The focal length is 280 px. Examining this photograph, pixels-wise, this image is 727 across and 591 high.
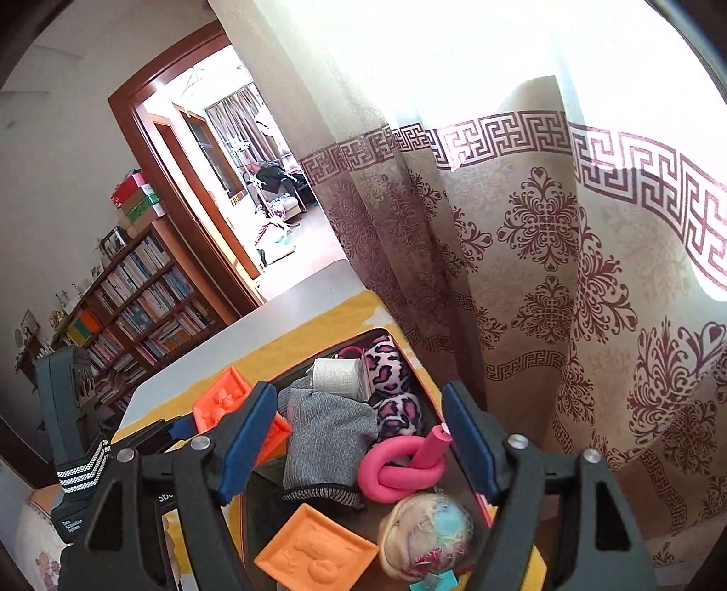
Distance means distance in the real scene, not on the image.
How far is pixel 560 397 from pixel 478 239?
256mm

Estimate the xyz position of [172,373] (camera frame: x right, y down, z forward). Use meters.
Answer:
(-0.512, 0.201, 0.607)

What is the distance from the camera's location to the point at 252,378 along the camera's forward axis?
425 mm

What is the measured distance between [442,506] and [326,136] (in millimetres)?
454

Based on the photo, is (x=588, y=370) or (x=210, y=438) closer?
(x=210, y=438)

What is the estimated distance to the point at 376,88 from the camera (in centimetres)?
32.6

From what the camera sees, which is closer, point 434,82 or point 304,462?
point 304,462

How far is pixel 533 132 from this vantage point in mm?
233

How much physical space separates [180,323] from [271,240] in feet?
6.076

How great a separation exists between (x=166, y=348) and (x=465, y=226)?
80.47 inches

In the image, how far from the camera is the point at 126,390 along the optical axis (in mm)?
1605

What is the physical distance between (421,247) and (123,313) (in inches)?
78.74

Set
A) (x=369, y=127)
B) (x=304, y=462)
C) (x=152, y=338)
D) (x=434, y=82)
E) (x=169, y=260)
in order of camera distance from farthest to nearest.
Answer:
1. (x=152, y=338)
2. (x=169, y=260)
3. (x=369, y=127)
4. (x=434, y=82)
5. (x=304, y=462)

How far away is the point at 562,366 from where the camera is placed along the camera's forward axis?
1.398ft

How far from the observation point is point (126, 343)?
4.862 ft

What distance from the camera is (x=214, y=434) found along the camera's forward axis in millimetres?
74

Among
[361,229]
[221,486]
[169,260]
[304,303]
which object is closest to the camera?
[221,486]

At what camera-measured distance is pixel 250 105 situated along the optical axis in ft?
12.532

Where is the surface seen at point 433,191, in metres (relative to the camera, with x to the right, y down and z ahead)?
(0.134, -0.199, 0.504)

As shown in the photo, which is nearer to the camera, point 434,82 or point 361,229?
point 434,82

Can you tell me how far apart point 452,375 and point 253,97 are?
5.287m

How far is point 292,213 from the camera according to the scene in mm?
4205

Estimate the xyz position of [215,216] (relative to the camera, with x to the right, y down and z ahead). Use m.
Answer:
(-1.467, -0.804, 2.462)
